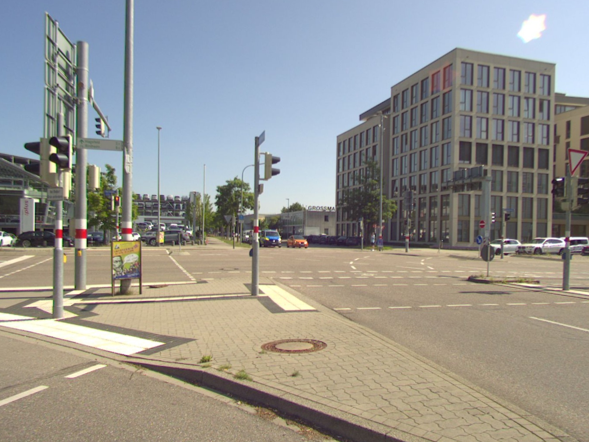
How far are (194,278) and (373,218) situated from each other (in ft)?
153

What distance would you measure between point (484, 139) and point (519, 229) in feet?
44.0

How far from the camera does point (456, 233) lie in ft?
195

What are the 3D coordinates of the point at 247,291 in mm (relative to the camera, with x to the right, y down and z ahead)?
(-1186, 1708, 10849)

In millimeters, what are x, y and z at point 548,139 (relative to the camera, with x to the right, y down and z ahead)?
(37107, -11559, 65154)

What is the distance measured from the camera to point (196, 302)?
9.25m

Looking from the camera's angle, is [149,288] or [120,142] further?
[149,288]

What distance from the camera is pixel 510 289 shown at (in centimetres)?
1277

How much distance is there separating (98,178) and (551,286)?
540 inches

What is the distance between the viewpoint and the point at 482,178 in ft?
108

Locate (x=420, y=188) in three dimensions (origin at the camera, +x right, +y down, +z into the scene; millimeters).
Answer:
(19305, -4806, 67693)

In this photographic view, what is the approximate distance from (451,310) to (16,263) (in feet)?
62.1

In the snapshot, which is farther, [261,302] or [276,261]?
[276,261]

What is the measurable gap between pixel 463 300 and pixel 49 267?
16.0m

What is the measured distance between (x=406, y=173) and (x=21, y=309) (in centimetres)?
6695

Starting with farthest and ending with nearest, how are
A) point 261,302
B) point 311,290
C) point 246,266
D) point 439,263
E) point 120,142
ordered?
point 439,263 → point 246,266 → point 311,290 → point 120,142 → point 261,302

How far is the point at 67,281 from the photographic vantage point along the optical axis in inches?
530

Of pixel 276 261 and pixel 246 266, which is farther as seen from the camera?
pixel 276 261

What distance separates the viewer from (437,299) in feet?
33.4

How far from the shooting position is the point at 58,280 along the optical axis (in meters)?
13.6

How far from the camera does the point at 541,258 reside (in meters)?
31.8

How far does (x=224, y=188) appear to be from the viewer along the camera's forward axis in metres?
52.3

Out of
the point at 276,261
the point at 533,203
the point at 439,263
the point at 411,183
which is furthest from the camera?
the point at 411,183
